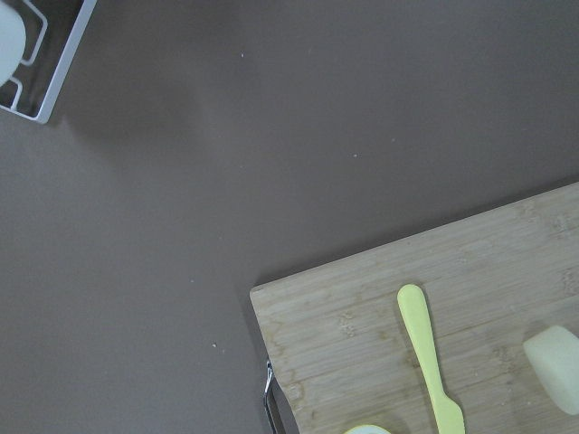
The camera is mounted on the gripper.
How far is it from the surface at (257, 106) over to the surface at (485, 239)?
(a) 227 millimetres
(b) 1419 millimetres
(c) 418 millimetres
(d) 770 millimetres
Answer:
a
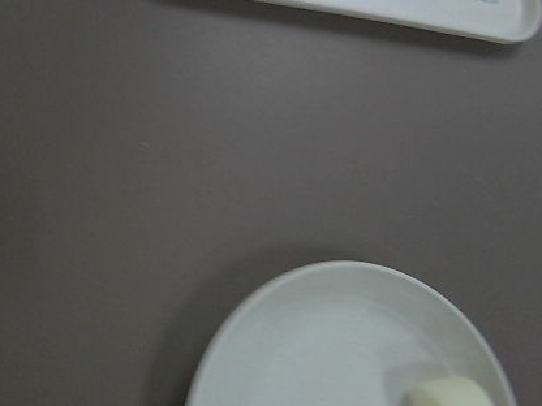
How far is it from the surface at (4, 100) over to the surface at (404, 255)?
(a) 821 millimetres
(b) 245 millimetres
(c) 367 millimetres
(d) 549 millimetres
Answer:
b
